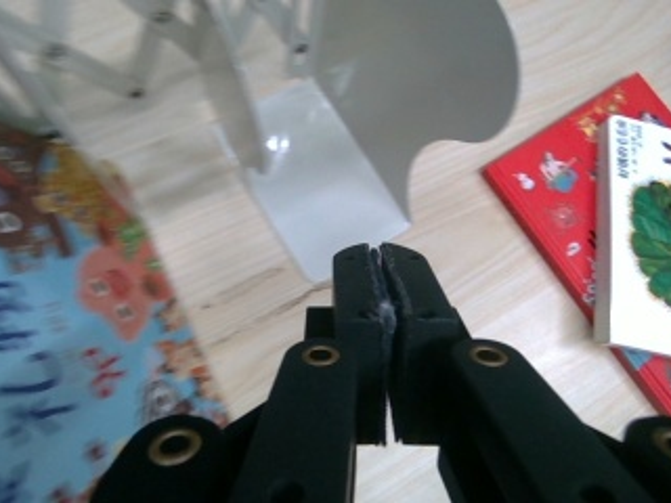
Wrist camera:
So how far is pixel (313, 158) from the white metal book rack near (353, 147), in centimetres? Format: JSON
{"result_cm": 3.1}
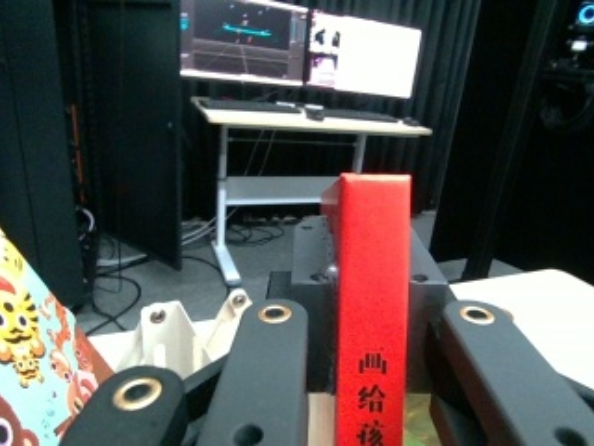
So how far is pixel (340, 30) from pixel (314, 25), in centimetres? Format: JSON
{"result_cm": 14.2}
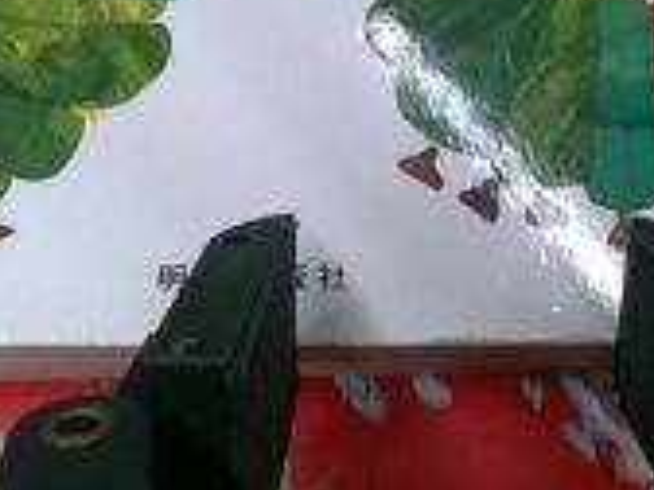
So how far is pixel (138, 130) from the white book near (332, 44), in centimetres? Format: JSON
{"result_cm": 3.1}
